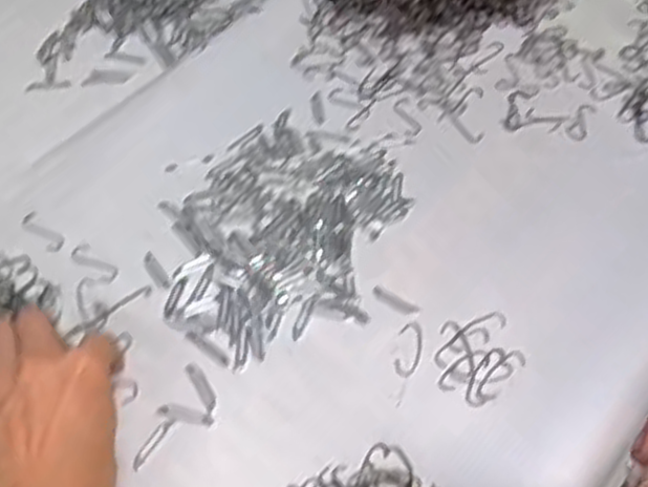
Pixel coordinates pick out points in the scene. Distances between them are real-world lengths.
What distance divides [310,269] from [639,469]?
300 mm

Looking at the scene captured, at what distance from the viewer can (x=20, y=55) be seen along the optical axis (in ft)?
2.186

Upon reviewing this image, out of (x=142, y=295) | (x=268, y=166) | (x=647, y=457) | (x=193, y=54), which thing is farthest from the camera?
(x=193, y=54)

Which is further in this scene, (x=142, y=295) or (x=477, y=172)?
(x=477, y=172)

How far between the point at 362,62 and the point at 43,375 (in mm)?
374

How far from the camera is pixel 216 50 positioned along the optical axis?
0.667 metres

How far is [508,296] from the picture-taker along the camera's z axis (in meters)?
0.533

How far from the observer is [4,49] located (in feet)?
2.203

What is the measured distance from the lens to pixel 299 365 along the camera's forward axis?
19.94 inches

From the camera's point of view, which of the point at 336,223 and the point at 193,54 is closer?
the point at 336,223

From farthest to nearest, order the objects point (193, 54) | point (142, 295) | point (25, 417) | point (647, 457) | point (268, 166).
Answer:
point (193, 54) → point (268, 166) → point (142, 295) → point (25, 417) → point (647, 457)

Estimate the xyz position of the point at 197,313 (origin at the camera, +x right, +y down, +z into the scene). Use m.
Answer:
(-0.079, 0.044, 0.524)

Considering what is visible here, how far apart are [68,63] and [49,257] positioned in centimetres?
19.3

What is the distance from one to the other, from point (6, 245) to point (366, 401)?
0.860 feet

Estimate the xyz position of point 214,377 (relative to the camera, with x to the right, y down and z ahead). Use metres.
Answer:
(-0.066, 0.080, 0.499)

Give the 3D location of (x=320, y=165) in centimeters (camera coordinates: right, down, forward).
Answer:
(-0.3, -5.6, 59.8)

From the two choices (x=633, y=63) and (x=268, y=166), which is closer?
(x=268, y=166)

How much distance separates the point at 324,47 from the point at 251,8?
7.6 centimetres

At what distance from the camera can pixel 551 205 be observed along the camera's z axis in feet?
1.943

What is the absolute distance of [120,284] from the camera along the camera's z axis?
53.6 cm

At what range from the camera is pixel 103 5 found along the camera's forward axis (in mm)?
699

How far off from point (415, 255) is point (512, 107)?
0.160 meters

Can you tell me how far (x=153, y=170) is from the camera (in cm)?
59.7
